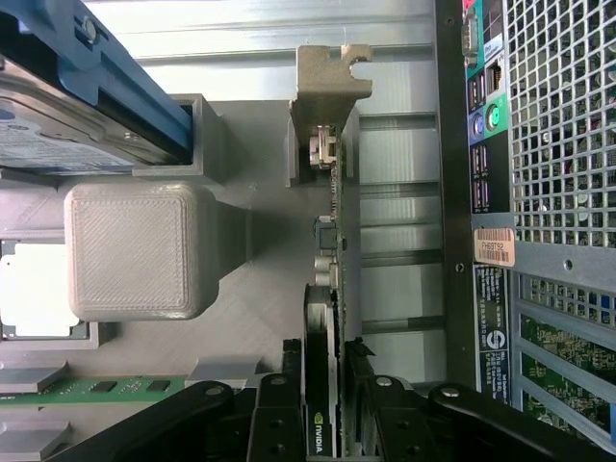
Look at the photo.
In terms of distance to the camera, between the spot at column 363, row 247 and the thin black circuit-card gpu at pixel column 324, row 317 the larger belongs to the spot at column 363, row 247.
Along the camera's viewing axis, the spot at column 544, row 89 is 14 centimeters out.
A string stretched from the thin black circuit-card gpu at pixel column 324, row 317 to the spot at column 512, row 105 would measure 12 centimeters.
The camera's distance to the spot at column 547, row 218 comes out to 15 centimeters.
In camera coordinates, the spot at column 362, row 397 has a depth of 11 centimeters.
